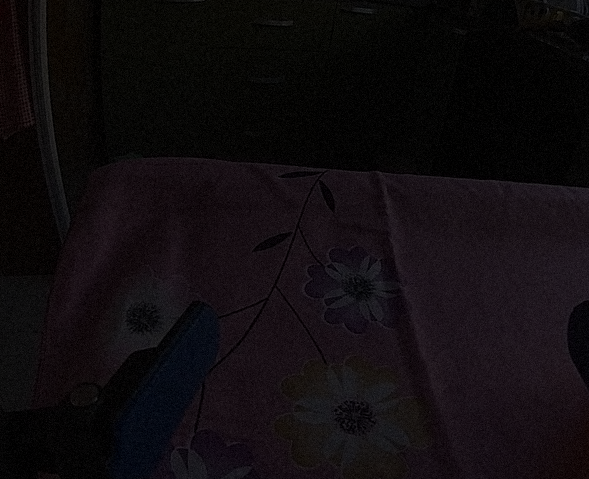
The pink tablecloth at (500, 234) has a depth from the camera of 0.30m.
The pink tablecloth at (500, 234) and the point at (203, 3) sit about 1.37m from each other.
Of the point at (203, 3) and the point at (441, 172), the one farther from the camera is the point at (441, 172).
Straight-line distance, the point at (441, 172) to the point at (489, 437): 1.50m.
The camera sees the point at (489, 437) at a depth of 0.18m.
